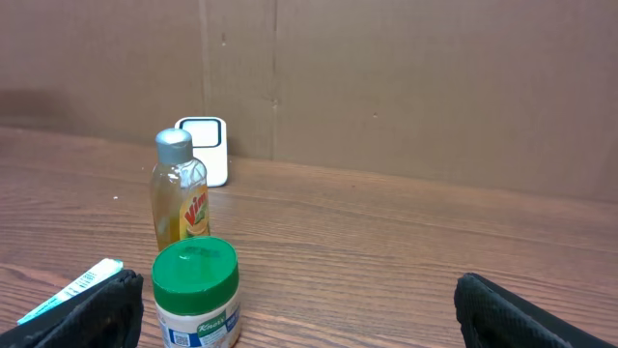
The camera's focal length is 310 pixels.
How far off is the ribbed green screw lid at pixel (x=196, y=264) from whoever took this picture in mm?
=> Close to 246 mm.
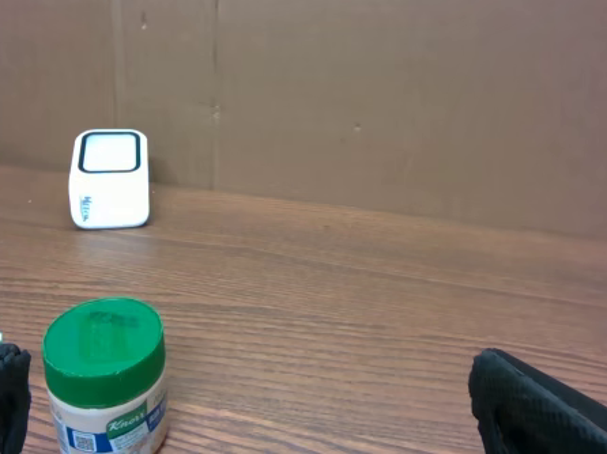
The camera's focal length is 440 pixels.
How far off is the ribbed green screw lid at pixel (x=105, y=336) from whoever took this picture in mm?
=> Close to 247 mm.
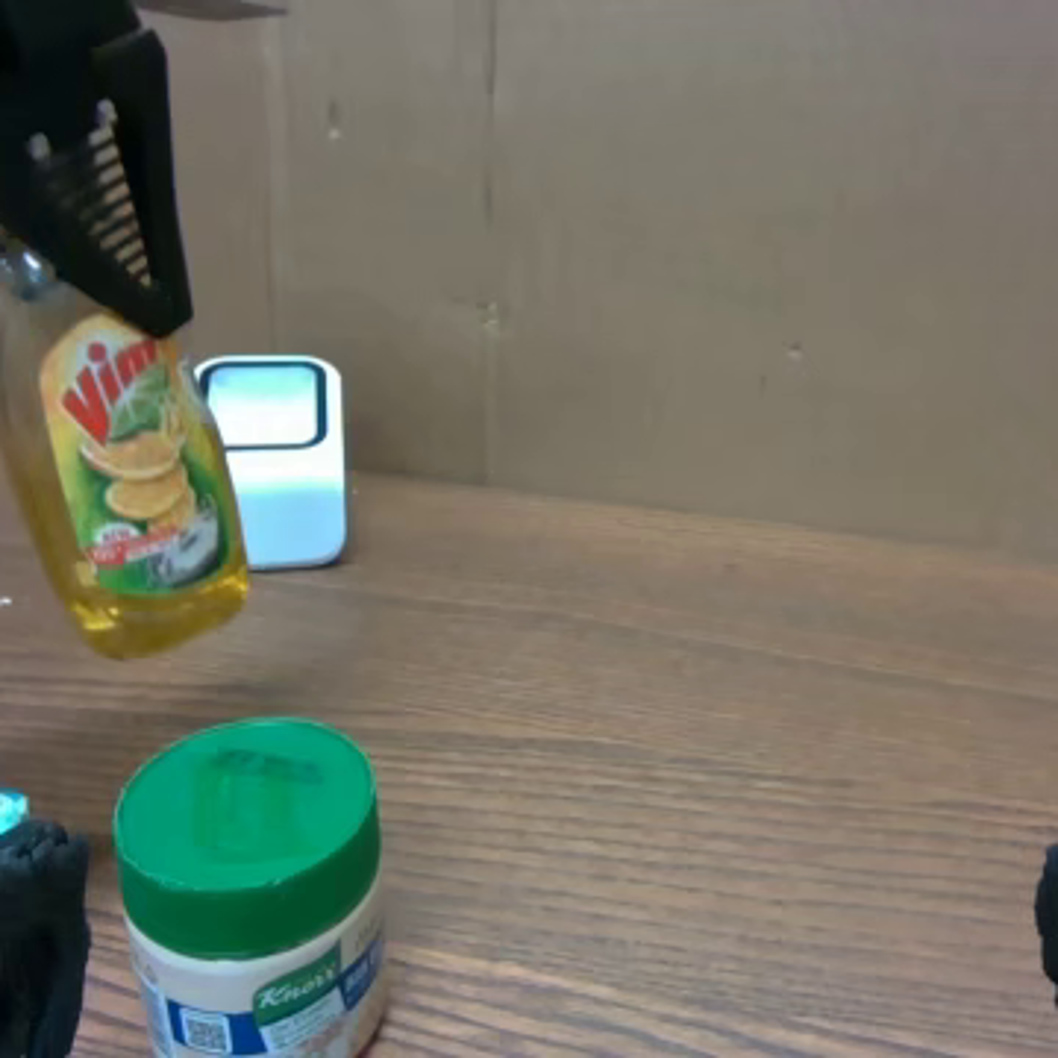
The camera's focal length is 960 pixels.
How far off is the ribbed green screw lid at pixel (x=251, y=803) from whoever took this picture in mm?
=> Close to 247 mm.
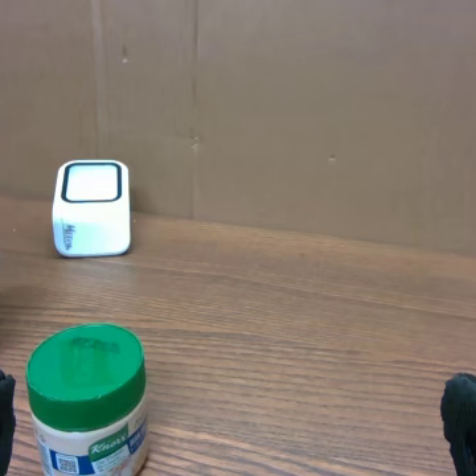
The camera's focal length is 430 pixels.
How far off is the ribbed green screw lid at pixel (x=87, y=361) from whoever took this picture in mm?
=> Close to 247 mm.
